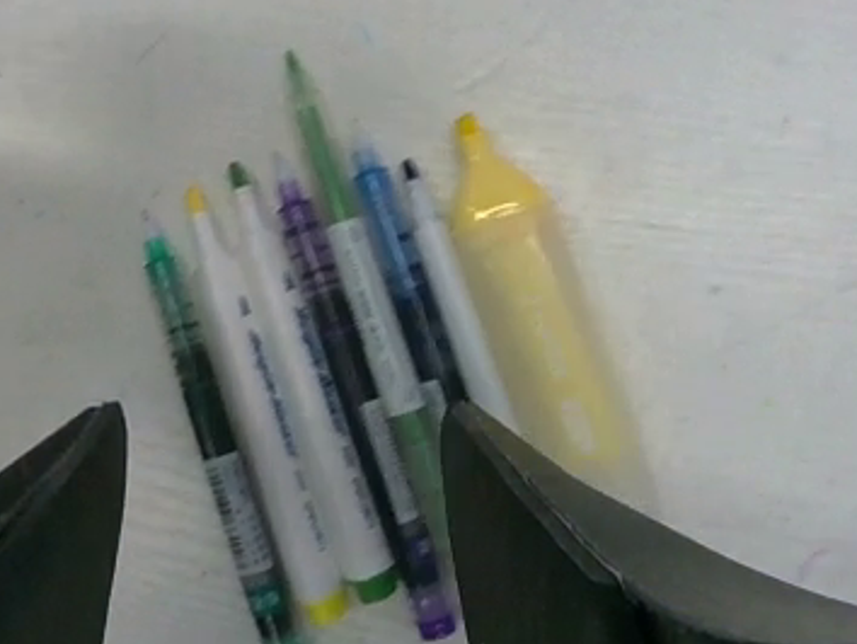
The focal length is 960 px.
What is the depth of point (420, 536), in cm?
22.5
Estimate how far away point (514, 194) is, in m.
0.223
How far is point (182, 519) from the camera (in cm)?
24.4
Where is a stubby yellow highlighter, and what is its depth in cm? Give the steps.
Location: (538, 315)
Endpoints: (488, 334), (586, 299)
Size in the image = √((586 - 488)² + (334 - 299)²) = 104 px
True size ≈ 2.4 cm
Depth = focal length × true size / size in the image = 960 × 2.4 / 104 = 22.2 cm
